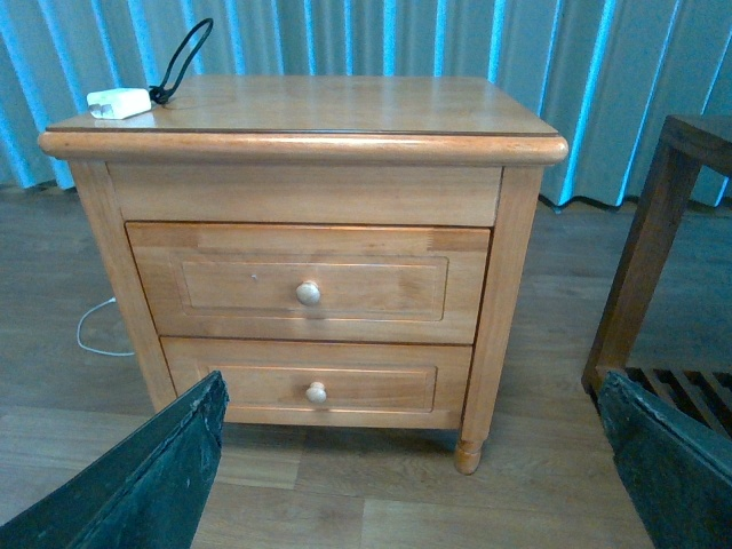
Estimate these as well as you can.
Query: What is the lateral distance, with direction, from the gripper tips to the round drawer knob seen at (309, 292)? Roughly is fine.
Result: 0.07 m to the left
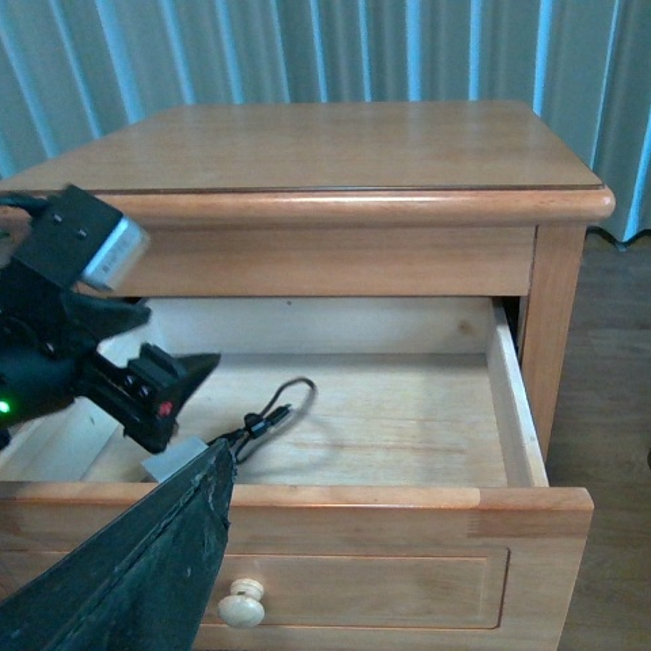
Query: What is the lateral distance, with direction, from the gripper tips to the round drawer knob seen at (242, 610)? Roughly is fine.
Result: 0.09 m to the left
